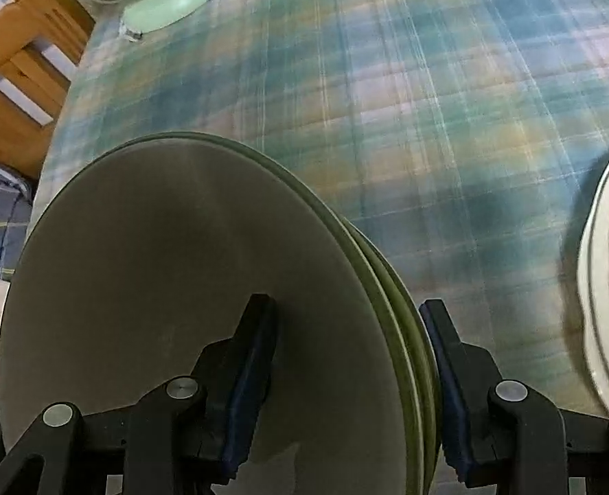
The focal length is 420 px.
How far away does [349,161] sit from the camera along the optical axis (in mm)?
278

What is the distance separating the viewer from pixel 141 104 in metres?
0.383

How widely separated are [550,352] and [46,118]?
37.77 inches

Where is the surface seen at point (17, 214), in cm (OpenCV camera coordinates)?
(-65.8, -5.5, 80.4)

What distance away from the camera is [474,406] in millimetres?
75

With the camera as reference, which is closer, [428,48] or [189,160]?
[189,160]

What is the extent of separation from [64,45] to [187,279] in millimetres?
683

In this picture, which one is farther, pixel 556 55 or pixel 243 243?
pixel 556 55

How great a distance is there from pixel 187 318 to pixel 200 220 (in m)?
0.038

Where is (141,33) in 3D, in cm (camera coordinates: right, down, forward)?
(-20.6, -25.3, 44.2)

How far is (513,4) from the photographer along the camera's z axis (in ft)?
0.916

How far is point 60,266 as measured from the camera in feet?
0.379

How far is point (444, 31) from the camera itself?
29.1 cm

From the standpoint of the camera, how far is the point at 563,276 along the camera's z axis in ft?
0.672

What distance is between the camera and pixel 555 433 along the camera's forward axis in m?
0.062

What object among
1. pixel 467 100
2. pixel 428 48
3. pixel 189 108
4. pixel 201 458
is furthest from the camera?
pixel 189 108

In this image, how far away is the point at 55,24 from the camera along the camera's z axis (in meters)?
0.534

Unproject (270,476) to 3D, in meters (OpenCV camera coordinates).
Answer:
(-0.012, 0.073, 0.120)

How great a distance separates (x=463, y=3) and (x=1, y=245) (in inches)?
37.31

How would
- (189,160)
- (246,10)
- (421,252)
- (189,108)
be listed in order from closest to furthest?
(189,160), (421,252), (189,108), (246,10)

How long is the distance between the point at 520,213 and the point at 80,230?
0.224 m

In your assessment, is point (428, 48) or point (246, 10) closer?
point (428, 48)
